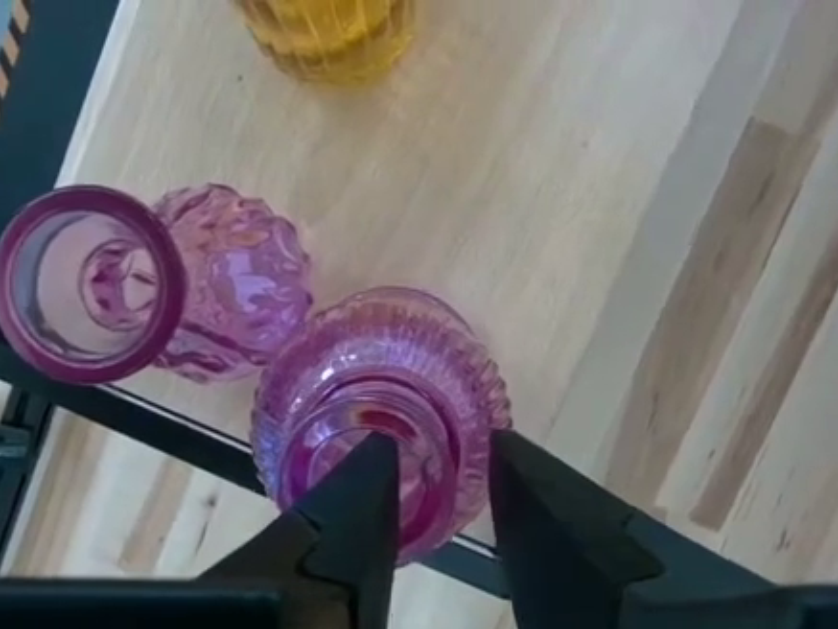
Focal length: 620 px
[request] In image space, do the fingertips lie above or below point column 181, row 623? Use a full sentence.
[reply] The fingertips appear above point column 181, row 623 in the shot.
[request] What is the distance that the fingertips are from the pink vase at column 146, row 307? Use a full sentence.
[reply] Right now, the pink vase at column 146, row 307 is 0.066 meters from the gripper tips.
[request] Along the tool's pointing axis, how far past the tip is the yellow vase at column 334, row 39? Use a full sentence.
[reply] Along the tool axis, the yellow vase at column 334, row 39 sits beyond the tool tip by 0.102 meters.
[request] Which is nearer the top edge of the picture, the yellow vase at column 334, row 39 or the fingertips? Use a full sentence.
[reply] The yellow vase at column 334, row 39 is nearer the top of the picture than the fingertips.
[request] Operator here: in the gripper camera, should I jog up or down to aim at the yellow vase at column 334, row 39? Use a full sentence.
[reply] To face the yellow vase at column 334, row 39 head-on, the arm should shift in its camera frame up.
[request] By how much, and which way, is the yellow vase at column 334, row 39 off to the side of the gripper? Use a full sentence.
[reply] The horizontal offset in the image from the tool tip to the yellow vase at column 334, row 39 is 0.028 meters to the left.
